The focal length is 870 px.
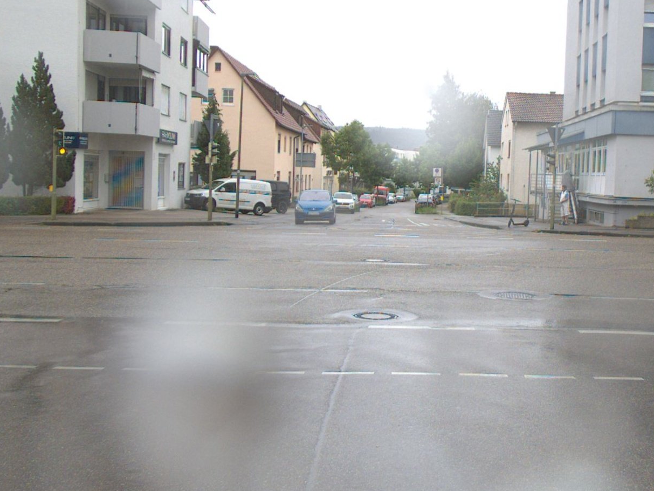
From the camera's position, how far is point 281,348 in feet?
35.1

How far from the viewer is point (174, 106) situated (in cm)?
4422

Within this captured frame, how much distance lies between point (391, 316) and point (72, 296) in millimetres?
5579

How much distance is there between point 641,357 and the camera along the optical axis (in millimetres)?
9936

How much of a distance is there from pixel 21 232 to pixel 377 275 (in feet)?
46.5

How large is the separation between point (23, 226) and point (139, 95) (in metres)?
11.4

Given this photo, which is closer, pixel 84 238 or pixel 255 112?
pixel 84 238

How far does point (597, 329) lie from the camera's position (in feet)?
39.9

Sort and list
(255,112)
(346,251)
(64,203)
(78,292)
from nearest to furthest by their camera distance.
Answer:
(78,292), (346,251), (64,203), (255,112)

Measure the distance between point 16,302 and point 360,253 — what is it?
31.7ft

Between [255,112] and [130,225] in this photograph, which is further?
[255,112]

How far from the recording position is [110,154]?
1599 inches

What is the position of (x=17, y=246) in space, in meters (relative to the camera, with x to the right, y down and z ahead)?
(-8.06, 0.01, 23.67)

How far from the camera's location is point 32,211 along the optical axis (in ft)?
110

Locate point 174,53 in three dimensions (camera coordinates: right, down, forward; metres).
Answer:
(-7.50, -9.08, 43.94)

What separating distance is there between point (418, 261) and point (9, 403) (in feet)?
45.6

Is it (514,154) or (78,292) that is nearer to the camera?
(78,292)

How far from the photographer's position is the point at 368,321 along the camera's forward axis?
12906 millimetres

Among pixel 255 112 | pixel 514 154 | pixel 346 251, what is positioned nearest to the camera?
pixel 346 251

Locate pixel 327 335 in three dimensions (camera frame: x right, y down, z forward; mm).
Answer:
(4, 1125, 11518)

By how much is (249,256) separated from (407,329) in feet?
33.2

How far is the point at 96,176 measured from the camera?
1578 inches

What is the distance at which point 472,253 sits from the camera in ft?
74.1
